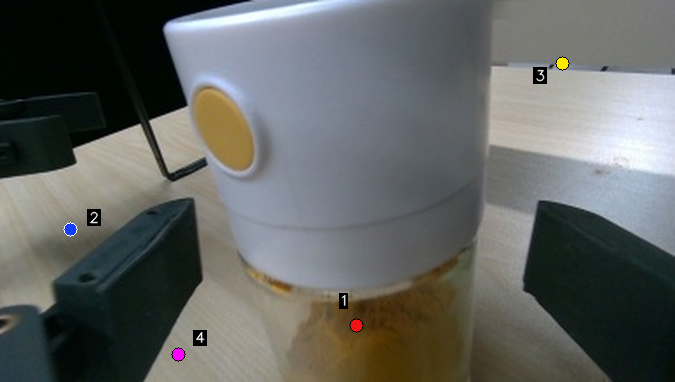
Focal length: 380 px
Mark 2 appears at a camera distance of 29.7 centimeters.
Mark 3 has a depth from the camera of 116.5 centimeters.
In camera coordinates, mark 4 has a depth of 18.4 centimeters.
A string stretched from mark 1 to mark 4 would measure 13.6 centimeters.
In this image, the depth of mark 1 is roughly 8.8 centimeters.
